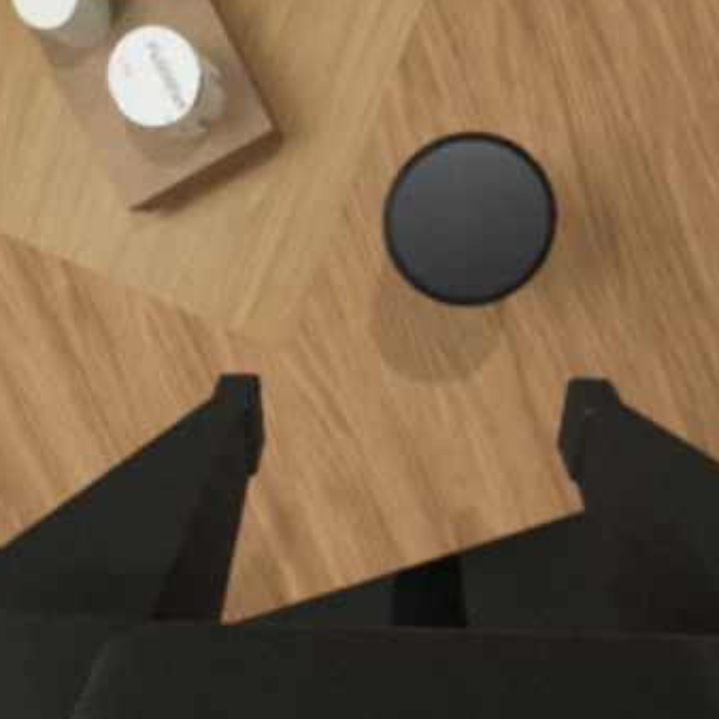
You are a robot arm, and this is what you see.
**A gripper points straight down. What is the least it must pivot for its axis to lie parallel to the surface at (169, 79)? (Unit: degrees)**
90

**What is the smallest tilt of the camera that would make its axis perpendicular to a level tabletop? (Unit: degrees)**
12

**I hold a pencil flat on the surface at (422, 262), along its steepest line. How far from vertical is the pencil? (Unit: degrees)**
89

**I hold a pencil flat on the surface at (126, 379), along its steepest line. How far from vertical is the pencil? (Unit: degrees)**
90

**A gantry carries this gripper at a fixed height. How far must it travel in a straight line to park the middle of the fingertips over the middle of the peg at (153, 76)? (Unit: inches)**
7

